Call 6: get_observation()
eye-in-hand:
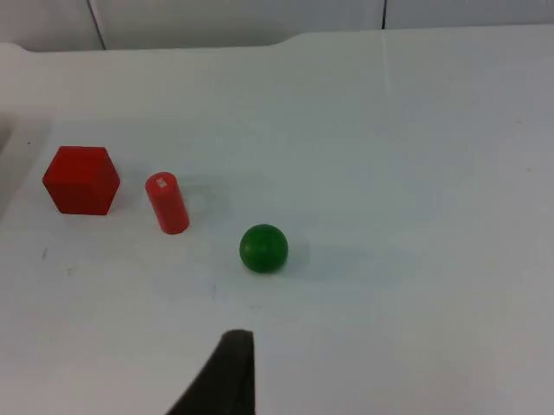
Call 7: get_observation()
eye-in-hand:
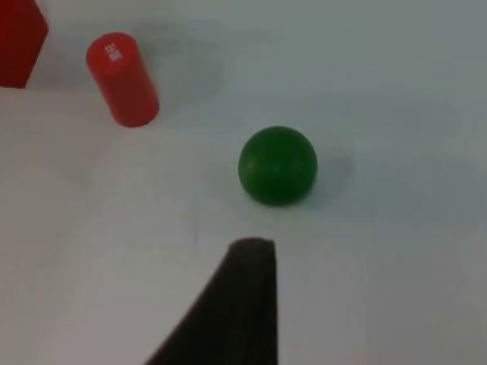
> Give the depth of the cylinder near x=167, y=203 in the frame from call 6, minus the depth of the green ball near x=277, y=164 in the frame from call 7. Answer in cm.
7.0
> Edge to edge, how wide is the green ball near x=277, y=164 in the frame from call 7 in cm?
4.3
